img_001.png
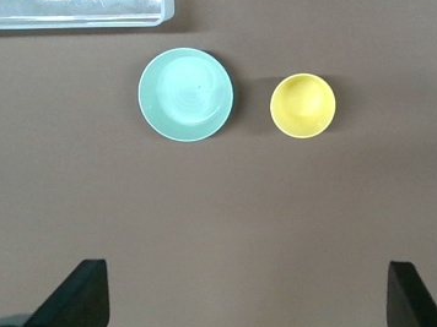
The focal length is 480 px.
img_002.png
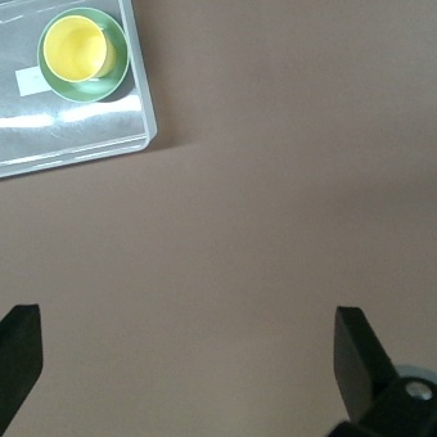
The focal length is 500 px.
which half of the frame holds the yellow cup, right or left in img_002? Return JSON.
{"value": "left"}
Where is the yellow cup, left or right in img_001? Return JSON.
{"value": "right"}
